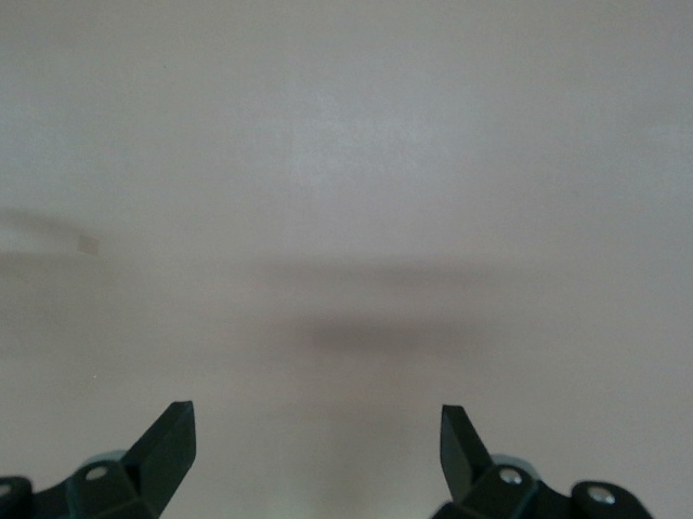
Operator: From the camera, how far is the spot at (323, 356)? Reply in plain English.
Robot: I'd estimate 58.9 centimetres.
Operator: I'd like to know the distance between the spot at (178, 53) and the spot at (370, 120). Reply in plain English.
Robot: About 26.0 centimetres, straight-line.
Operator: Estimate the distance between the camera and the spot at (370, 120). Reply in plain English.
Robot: Close to 53.3 centimetres.
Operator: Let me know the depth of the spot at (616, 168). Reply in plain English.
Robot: Somewhere near 53.0 centimetres.
